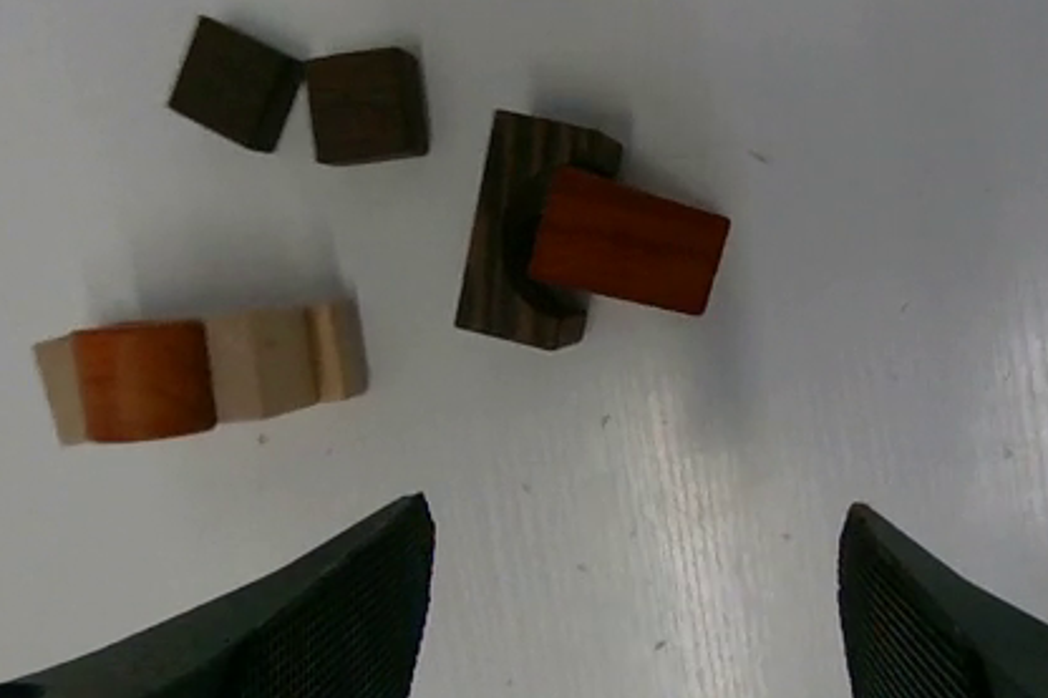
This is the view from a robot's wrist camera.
Q1. If paper is unrolled rightward across the image from beyond both, which of the dark brown block seen at (238, 84) or the reddish-brown block seen at (618, 243) vanishes under it first?
A1. The dark brown block.

Q2. Would lifting the dark brown block seen at (238, 84) straight up in the picture leave it on the left side of the image?
A2. Yes.

